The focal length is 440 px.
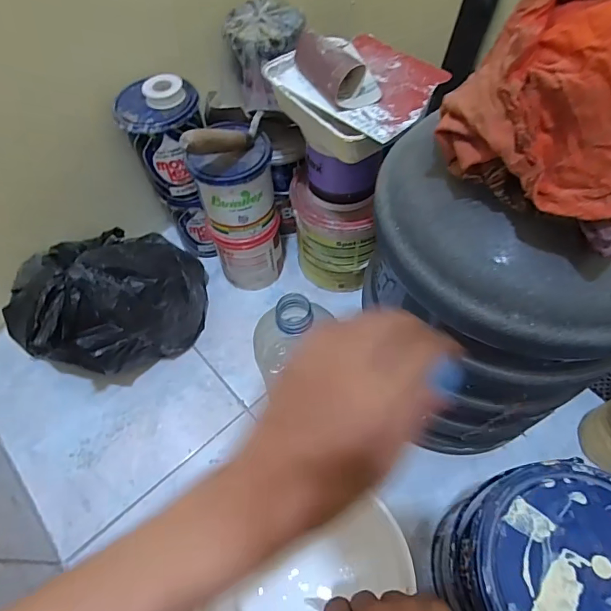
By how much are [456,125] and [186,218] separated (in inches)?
19.88

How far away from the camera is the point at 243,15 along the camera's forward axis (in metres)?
0.572

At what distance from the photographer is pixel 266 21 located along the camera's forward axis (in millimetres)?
566

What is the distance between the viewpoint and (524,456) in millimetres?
598

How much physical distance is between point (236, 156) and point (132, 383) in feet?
1.208

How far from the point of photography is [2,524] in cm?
48.2

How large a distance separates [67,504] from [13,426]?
15.2 centimetres

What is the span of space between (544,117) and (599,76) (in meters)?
0.033

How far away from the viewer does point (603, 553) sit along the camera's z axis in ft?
1.184

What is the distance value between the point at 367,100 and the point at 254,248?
27.0cm

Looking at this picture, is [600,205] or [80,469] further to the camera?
[80,469]

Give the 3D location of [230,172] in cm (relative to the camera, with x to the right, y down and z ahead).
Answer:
(-9.2, -16.5, 54.6)

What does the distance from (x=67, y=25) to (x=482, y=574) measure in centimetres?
82.3

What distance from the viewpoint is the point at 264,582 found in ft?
1.662

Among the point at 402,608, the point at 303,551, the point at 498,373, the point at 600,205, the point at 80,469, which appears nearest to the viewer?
the point at 600,205

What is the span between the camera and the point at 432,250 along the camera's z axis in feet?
1.041

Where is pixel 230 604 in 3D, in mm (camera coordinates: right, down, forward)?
(-84, 334, 491)

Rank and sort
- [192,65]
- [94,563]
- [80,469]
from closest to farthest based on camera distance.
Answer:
[94,563] → [80,469] → [192,65]

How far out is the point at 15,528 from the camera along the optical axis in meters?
0.497

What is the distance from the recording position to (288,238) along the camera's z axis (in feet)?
2.615

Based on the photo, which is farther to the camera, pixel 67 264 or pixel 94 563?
pixel 67 264

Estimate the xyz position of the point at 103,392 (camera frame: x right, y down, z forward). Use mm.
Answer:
(-303, 130, 660)
